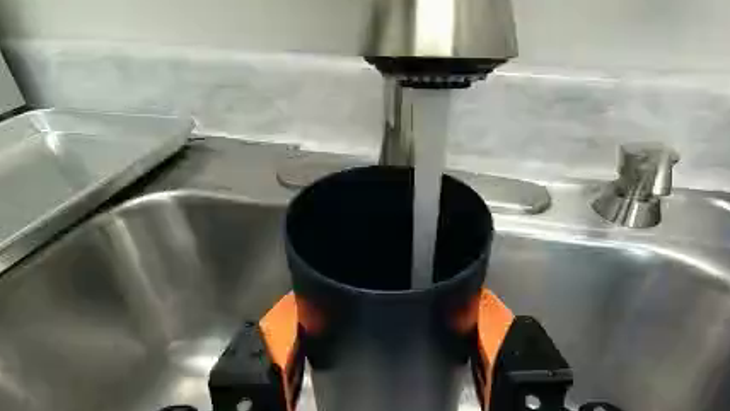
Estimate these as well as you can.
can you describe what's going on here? a gripper with orange and black fingers is holding a dark cup under a running faucet. there's a stainless steel sink below, and a metal tray sits off to the left. a small metal fixture is on the right side of the sink's rim.
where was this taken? at a metal sink
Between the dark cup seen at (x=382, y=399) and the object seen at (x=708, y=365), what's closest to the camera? The dark cup
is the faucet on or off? it's on, with a stream of water coming out.
